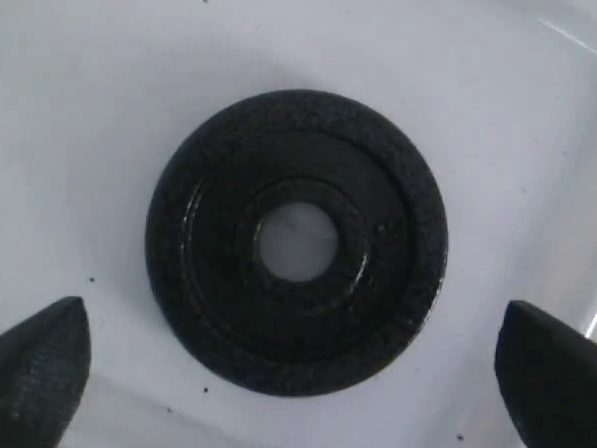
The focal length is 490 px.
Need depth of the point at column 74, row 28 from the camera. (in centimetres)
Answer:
About 15.4cm.
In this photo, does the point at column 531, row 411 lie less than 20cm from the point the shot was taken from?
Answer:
Yes.
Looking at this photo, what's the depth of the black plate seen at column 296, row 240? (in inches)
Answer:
About 6.3in.
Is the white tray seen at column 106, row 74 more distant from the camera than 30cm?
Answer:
No.
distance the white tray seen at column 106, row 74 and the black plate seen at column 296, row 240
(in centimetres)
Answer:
About 8.1cm.
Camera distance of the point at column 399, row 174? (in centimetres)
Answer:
About 15.1cm.
